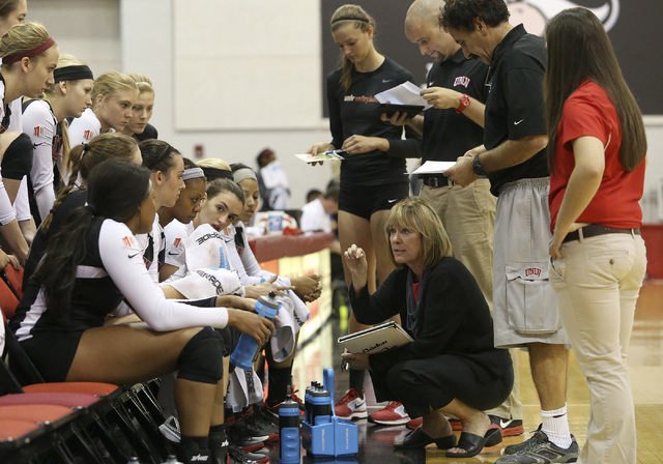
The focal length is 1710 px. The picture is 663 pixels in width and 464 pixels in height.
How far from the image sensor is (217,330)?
625 centimetres

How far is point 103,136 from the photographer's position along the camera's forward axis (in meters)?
6.65

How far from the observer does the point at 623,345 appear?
5965mm

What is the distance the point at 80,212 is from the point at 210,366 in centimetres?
69

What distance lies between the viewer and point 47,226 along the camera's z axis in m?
6.09

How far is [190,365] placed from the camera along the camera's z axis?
5.71m

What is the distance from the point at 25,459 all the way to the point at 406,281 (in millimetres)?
3939

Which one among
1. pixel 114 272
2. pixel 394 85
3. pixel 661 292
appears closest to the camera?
pixel 114 272

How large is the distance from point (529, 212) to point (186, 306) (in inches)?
68.4

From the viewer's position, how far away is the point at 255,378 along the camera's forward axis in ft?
25.7

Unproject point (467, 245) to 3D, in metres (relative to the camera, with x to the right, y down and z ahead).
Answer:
(0.66, 0.07, 8.30)

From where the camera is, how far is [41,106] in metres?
8.05

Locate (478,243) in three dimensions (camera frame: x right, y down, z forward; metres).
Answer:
(0.71, 0.06, 8.27)

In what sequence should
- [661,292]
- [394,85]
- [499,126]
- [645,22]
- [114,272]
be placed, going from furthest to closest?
[645,22], [661,292], [394,85], [499,126], [114,272]

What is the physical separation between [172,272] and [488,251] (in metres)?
1.57

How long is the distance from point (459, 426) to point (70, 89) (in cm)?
249

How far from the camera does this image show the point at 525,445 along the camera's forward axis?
6879 mm

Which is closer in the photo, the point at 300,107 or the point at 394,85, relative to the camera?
the point at 394,85

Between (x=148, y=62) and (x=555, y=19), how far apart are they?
23.7 metres

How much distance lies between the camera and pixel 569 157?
5.84 meters

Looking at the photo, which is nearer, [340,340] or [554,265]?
[554,265]

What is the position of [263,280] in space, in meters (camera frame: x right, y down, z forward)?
(-0.35, 0.25, 8.80)

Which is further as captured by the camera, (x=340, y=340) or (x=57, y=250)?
(x=340, y=340)
